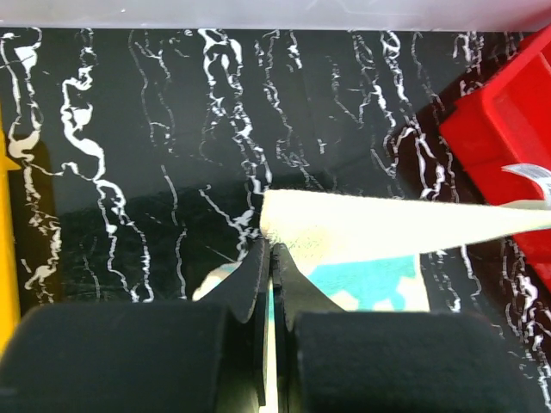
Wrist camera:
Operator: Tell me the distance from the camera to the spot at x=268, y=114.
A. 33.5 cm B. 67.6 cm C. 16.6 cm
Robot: A.
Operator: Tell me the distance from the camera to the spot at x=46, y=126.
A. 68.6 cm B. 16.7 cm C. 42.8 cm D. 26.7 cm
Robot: D.
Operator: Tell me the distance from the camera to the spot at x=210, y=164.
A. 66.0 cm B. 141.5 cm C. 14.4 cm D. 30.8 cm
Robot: D.
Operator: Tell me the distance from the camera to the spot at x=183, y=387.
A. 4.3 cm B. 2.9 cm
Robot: B.
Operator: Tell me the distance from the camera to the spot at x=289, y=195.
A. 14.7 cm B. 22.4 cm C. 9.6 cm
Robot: A.
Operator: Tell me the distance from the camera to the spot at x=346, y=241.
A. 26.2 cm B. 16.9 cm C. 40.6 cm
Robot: B.
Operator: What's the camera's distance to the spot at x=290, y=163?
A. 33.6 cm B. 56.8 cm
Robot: A.
